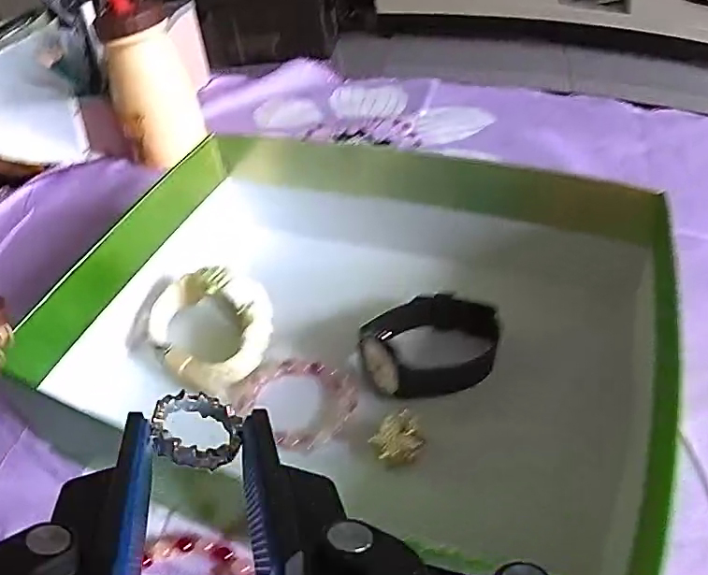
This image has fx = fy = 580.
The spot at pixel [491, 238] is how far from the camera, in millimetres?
324 millimetres
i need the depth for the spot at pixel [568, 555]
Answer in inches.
8.3 inches
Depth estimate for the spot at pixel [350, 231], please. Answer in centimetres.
36.0 centimetres
